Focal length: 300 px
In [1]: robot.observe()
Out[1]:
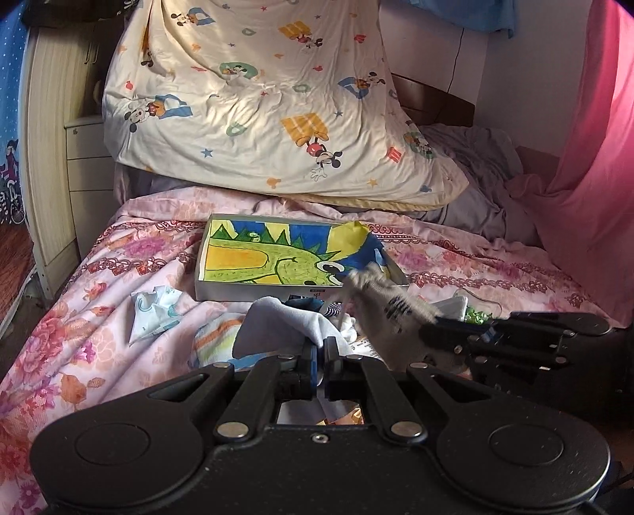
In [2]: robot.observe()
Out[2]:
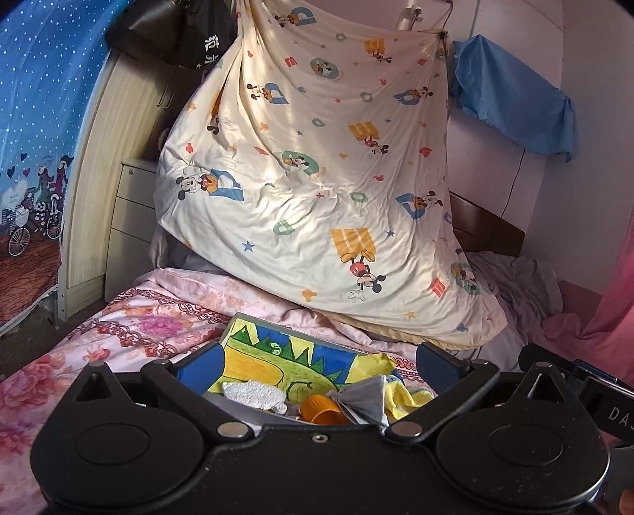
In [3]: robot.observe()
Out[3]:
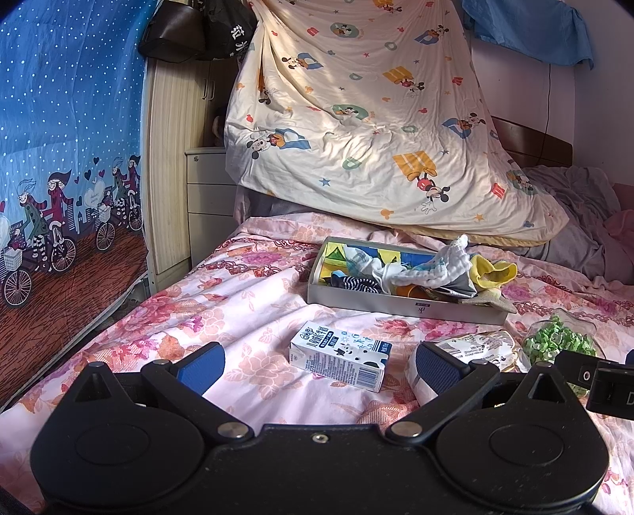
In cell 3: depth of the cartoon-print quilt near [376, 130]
Approximately 84.8 cm
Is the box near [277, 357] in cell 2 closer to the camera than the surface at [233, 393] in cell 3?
No
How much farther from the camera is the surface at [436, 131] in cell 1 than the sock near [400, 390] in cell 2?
75.1 cm
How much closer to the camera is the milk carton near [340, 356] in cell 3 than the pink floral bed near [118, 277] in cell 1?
8.1 cm
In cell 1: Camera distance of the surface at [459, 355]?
Approximately 15.9 cm
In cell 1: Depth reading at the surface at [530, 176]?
Approximately 96.4 cm
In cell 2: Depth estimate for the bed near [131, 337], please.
Approximately 42.9 cm
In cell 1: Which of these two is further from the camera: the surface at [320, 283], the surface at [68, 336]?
The surface at [320, 283]
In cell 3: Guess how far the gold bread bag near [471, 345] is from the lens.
Approximately 30.7 cm
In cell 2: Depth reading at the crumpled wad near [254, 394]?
Approximately 42.3 cm
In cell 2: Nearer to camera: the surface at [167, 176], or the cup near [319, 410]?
The cup near [319, 410]
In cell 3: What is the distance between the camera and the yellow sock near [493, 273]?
Approximately 44.5 cm
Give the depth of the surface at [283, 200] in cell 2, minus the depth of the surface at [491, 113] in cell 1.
-55.5 cm
